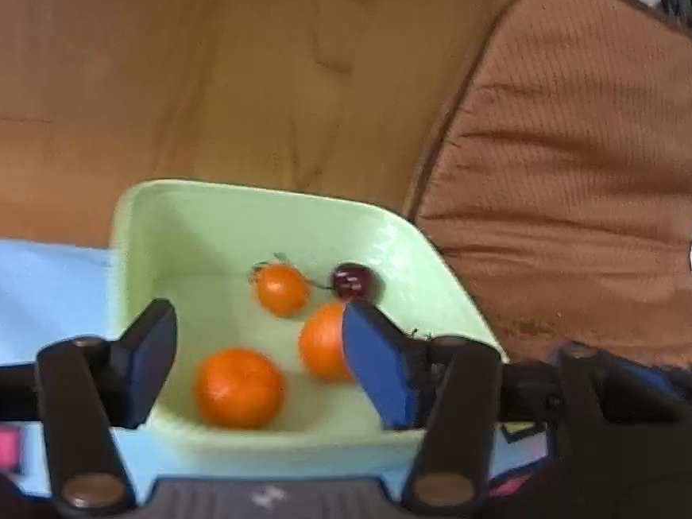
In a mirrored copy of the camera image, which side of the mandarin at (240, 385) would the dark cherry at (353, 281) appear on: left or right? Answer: Left
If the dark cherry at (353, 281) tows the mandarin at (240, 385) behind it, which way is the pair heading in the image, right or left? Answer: Right
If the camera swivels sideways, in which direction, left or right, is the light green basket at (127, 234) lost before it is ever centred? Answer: Right
